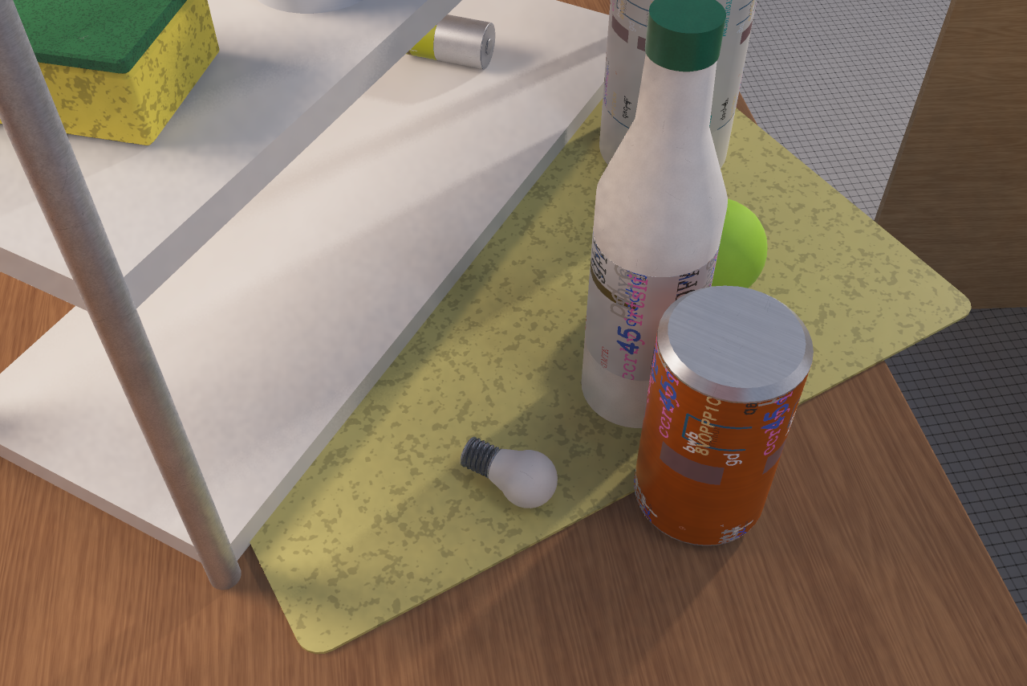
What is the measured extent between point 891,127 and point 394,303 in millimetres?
1860

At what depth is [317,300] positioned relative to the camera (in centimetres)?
60.1

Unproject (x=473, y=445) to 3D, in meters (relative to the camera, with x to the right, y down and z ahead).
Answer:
(-0.020, 0.052, 0.524)

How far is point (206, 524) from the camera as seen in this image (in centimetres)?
45.5

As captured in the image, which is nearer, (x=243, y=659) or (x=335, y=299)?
(x=243, y=659)

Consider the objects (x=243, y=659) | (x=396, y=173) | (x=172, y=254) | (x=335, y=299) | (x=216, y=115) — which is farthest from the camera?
(x=396, y=173)

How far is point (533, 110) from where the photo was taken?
2.367ft

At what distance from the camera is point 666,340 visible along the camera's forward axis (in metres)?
0.438

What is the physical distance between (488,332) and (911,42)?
7.010ft

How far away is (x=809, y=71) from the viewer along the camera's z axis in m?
2.322

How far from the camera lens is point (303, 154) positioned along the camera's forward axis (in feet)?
2.261

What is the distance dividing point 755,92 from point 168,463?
205.7 centimetres

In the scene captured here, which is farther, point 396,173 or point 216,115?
point 396,173

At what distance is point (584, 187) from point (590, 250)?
0.060m

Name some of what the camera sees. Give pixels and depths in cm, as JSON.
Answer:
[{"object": "bottle", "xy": [655, 209], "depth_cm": 44.8}, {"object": "bulb", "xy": [513, 471], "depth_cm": 50.8}]

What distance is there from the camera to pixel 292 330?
585 mm

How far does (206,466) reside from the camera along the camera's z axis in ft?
1.721

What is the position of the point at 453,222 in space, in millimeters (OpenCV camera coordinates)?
(-37, -75, 645)
